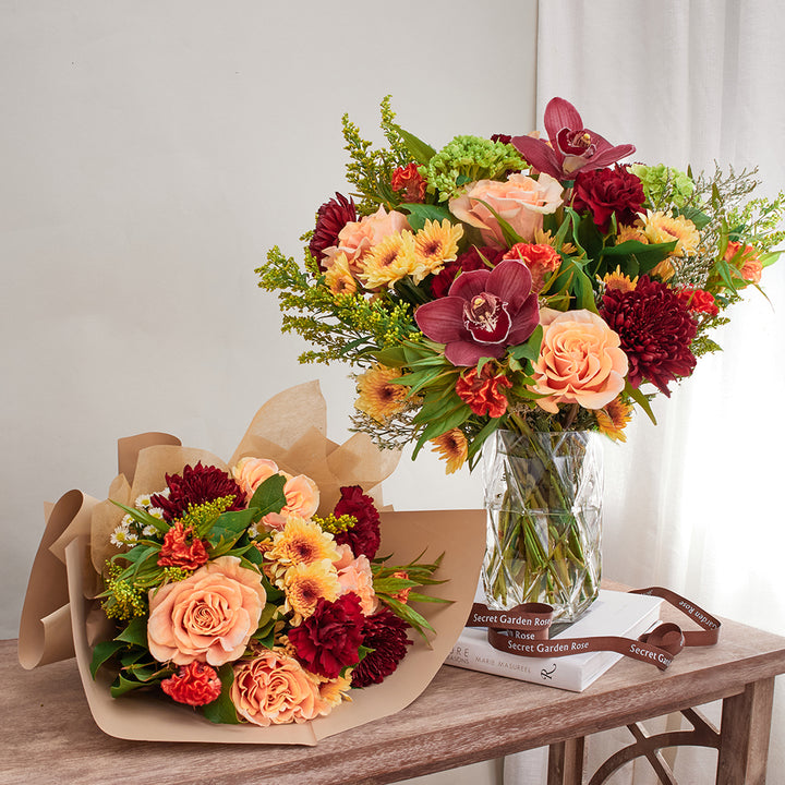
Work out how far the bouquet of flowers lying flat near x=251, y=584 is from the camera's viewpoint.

1.008 meters

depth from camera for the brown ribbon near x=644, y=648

1.144 meters

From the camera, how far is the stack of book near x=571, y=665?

1.120 meters

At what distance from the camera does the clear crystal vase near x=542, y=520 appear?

1.206 meters

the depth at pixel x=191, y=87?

1.518 meters

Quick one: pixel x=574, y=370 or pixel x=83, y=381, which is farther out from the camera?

pixel x=83, y=381

